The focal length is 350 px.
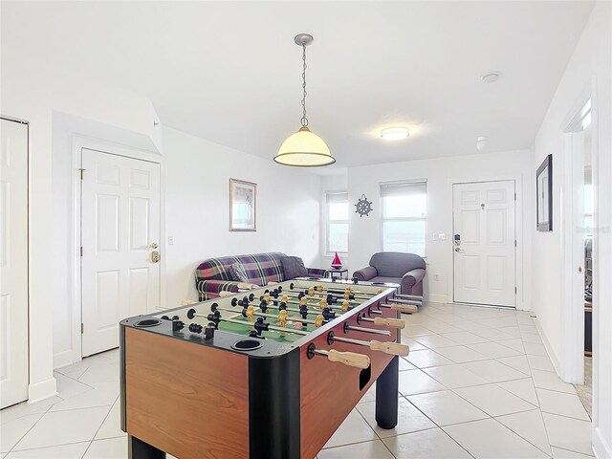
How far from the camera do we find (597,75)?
186 centimetres

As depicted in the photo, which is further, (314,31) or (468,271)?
(468,271)

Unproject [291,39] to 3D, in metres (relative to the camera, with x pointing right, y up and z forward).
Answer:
(-0.09, 1.19, 2.18)

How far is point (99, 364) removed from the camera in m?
3.02

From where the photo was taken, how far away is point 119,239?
344 centimetres

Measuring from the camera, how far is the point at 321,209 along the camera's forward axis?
24.3 feet

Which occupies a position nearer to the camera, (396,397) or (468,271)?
(396,397)

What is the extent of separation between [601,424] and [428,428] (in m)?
0.85

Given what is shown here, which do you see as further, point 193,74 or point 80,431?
point 193,74

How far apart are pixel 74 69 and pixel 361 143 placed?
10.9ft

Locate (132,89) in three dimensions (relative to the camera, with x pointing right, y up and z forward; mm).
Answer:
(-1472, 1188, 2936)

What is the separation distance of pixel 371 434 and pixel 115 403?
1.71 meters

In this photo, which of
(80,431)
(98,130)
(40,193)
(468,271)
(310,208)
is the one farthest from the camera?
(310,208)

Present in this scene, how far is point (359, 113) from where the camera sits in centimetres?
352

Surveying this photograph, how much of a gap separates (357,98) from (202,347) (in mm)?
2695

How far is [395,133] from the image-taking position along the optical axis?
3.98 meters

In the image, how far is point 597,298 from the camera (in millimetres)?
1814

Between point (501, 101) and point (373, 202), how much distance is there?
3.15 meters

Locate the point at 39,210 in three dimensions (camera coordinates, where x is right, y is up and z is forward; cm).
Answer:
(-185, 13, 241)

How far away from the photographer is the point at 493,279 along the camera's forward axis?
5340 millimetres

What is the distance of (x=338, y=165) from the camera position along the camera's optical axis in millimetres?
6277

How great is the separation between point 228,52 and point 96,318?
8.72ft

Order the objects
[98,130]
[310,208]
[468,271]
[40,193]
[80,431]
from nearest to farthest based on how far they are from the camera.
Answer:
[80,431]
[40,193]
[98,130]
[468,271]
[310,208]
